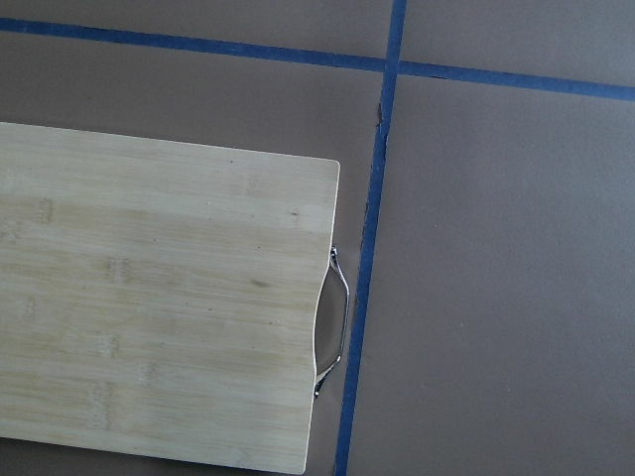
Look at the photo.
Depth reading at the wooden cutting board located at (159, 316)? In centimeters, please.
roughly 35 centimeters
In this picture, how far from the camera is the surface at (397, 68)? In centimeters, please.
roughly 36 centimeters
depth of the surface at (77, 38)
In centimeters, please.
roughly 36 centimeters
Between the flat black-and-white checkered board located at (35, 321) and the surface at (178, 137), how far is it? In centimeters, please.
not in frame
